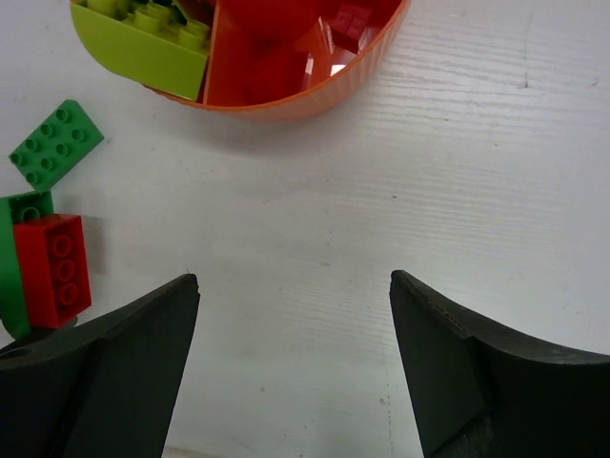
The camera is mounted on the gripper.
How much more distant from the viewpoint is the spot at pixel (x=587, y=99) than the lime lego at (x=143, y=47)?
7.9 cm
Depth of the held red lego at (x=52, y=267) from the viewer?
22.2 cm
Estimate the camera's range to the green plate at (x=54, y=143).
25.4 cm
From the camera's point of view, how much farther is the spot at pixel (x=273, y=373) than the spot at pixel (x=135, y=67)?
13.7 cm
